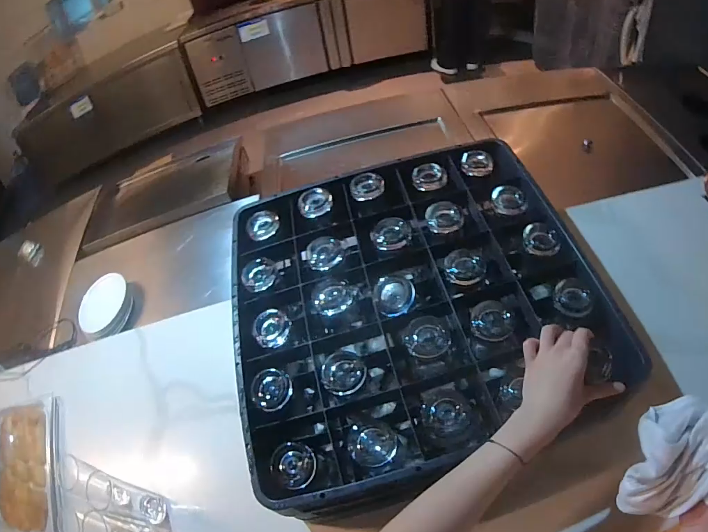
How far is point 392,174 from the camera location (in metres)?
0.71

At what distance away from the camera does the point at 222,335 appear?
0.76 m

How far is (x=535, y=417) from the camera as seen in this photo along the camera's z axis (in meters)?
0.36

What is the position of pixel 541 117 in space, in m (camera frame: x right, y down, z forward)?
(1.284, -1.070, 2.699)

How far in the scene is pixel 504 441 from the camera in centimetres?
36.0

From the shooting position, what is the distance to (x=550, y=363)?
15.65 inches

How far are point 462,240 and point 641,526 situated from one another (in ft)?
1.66

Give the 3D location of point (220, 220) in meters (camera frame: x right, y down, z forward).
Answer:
(-0.386, -0.125, 1.179)

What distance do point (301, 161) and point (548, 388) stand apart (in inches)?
41.07

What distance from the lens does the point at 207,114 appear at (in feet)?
10.99

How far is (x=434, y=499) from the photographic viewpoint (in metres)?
0.33

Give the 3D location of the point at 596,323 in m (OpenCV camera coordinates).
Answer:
(0.311, 0.078, 0.491)

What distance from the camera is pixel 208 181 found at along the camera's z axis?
1250 mm

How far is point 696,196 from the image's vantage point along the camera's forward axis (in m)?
0.71
